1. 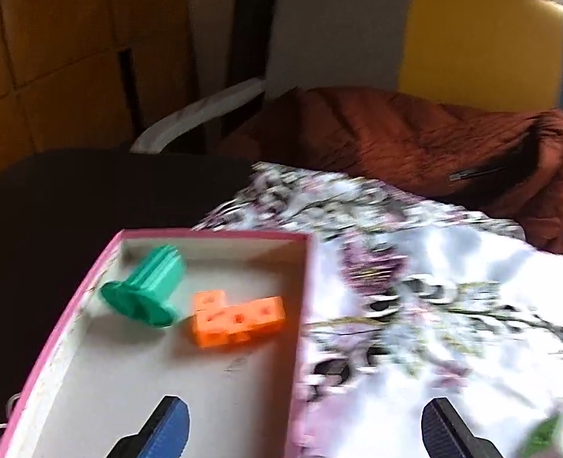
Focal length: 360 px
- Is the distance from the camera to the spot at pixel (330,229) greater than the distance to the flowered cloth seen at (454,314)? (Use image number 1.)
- yes
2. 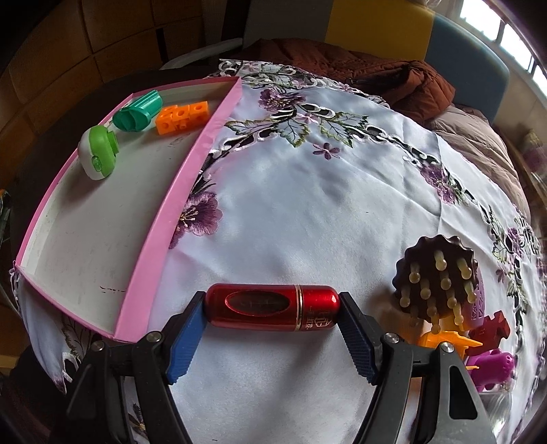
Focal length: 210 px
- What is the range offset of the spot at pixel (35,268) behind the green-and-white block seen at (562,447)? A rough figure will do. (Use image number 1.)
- 22 cm farther.
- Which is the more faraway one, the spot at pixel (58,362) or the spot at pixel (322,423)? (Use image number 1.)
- That would be the spot at pixel (58,362).
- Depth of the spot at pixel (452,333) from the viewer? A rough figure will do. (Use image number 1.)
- 24 cm, roughly.
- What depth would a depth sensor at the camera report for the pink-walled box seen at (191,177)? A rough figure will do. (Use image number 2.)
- That's 15 cm.
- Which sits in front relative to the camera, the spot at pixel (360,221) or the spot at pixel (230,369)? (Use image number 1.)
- I'd say the spot at pixel (230,369).
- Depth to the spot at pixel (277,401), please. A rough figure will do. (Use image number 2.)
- That's 9 cm.
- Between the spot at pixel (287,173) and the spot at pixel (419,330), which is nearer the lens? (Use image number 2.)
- The spot at pixel (419,330) is closer to the camera.
